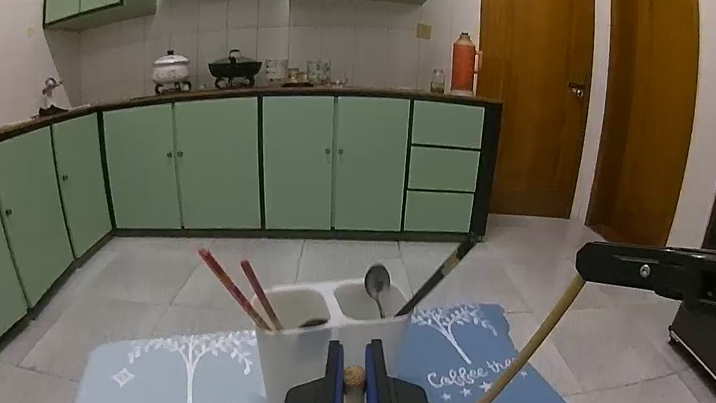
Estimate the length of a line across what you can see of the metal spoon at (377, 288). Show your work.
Real span ≈ 4.7 cm
Opposite edges: (377, 264), (377, 307)
Apparent span = 307 - 264 = 43 px
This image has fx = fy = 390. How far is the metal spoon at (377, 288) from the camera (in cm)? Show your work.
Depth = focal length * real span / apparent span = 390 * 4.7 / 43 = 42.6 cm
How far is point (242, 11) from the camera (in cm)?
201.2
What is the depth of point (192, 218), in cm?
202.0
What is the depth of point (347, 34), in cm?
211.0
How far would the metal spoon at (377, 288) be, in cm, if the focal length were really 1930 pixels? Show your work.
Depth = focal length * real span / apparent span = 1930 * 4.7 / 43 = 211.0 cm
